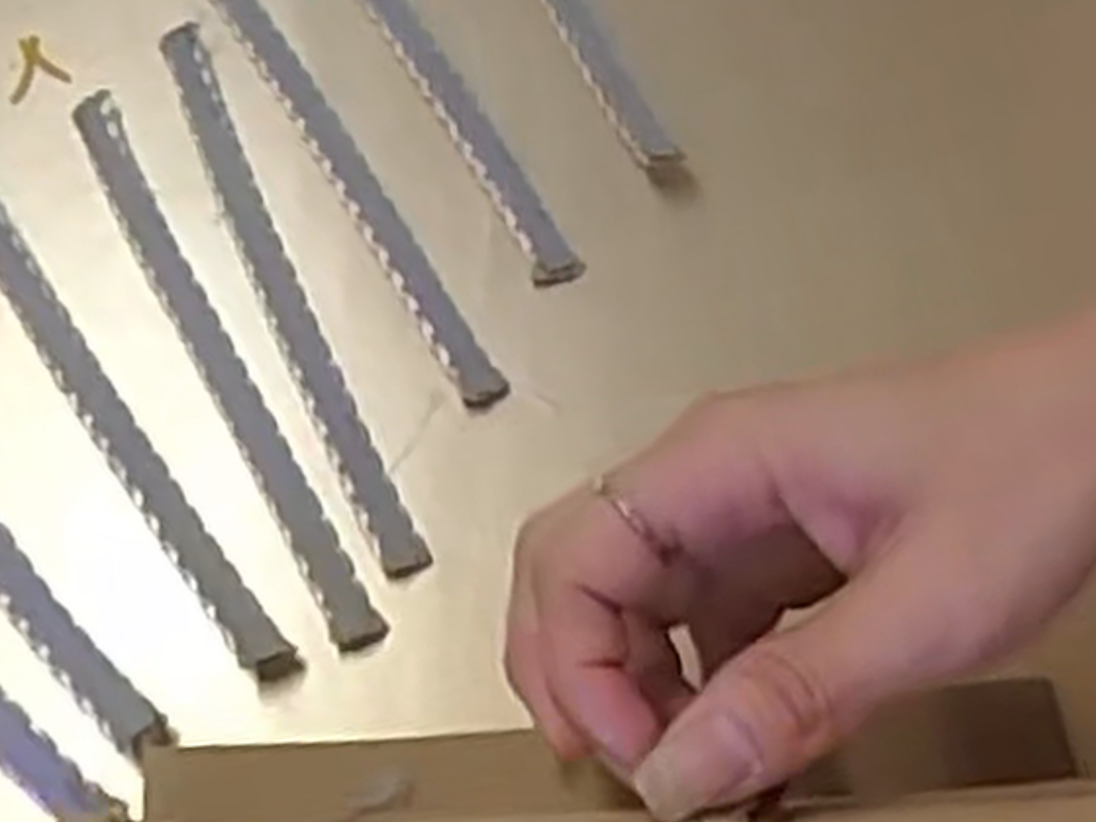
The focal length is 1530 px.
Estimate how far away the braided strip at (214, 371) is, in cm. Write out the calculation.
Edges: (80, 100), (365, 646)
True span ≈ 16.9 cm
Span in the image = √((365 − 80)² + (646 − 100)²) = 616 px
Distance = focal length × true span ÷ span in the image = 1530 × 16.9 ÷ 616 = 42.0 cm
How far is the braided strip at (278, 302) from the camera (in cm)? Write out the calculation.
Edges: (170, 34), (410, 576)
True span ≈ 16.7 cm
Span in the image = √((410 − 170)² + (576 − 34)²) = 593 px
Distance = focal length × true span ÷ span in the image = 1530 × 16.7 ÷ 593 = 43.1 cm
